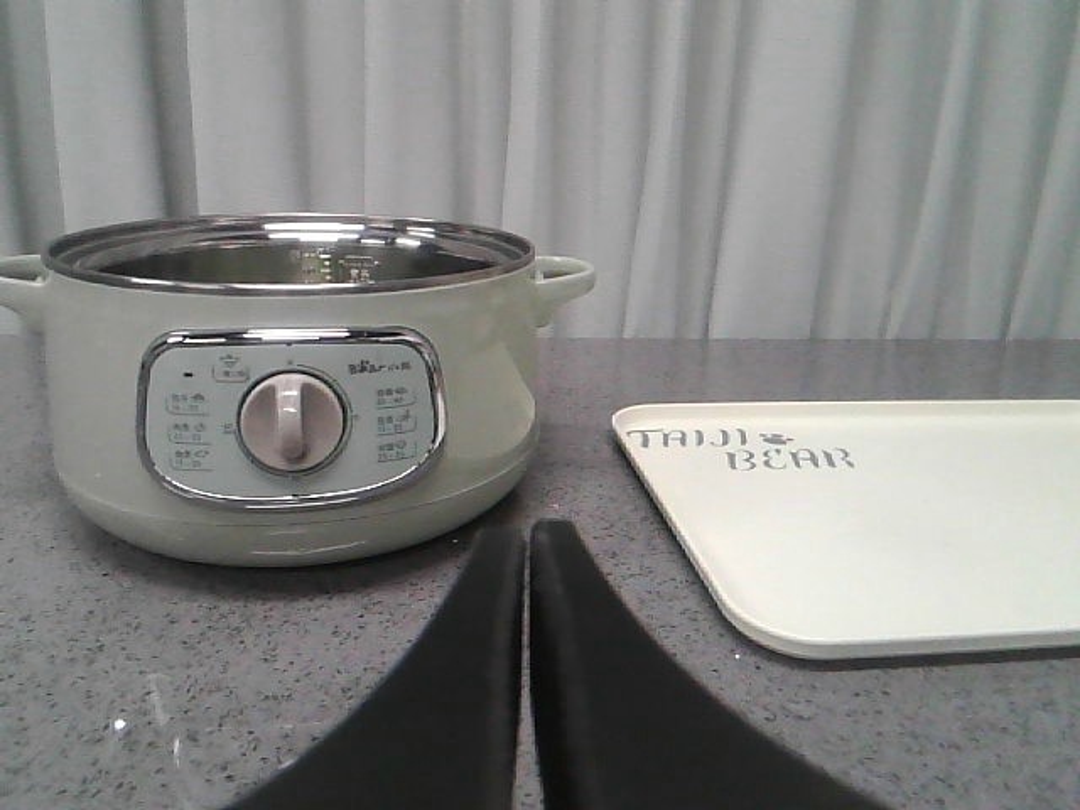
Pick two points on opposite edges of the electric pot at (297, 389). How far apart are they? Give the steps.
Actual size ≈ 22.1 cm
Endpoints: (48, 389), (532, 389)
Size in pixels = 532 − 48 = 484 px
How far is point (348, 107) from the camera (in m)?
0.740
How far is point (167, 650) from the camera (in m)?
0.325
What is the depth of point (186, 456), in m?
0.330
